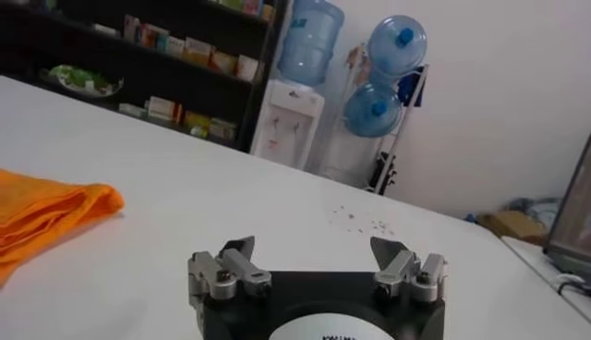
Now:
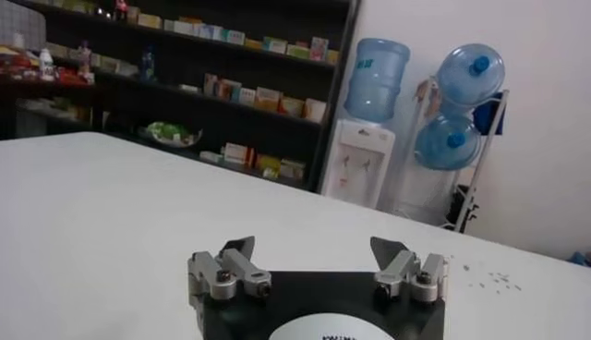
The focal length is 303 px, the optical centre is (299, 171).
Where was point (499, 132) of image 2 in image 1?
[418, 104]
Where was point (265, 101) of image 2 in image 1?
[195, 53]
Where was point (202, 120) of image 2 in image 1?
[122, 69]
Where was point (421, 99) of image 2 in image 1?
[352, 66]
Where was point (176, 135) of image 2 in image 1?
[89, 82]
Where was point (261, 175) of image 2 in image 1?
[190, 133]
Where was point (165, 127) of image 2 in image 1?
[75, 71]
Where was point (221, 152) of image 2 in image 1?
[144, 106]
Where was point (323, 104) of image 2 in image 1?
[255, 62]
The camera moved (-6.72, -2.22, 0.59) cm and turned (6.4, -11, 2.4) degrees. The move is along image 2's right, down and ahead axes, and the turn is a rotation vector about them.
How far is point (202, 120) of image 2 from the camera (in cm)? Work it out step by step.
Same point in image 1: (122, 69)
Lens distortion: small
Corrected for the turn = (122, 69) rotated by (-6.4, 11, -2.4) degrees = (194, 118)
Disparity in x = 194 - 202 = -8 px, too small to triangulate
Estimated depth ≈ 204.6 cm
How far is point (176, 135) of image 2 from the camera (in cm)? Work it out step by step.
Same point in image 1: (89, 82)
Lens distortion: small
Corrected for the turn = (89, 82) rotated by (-6.4, 11, -2.4) degrees = (167, 131)
Disparity in x = 167 - 176 = -9 px, too small to triangulate
Estimated depth ≈ 183.4 cm
